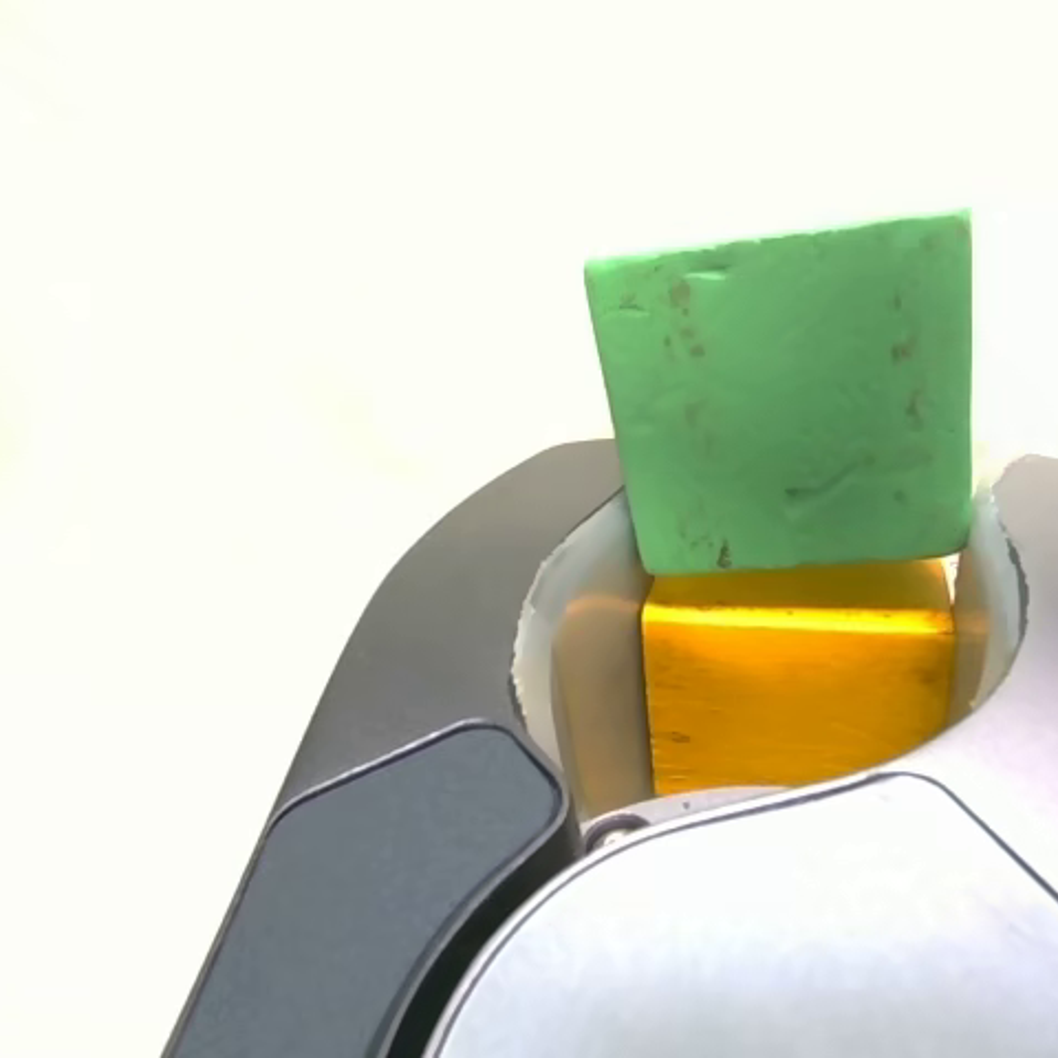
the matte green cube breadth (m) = 0.04
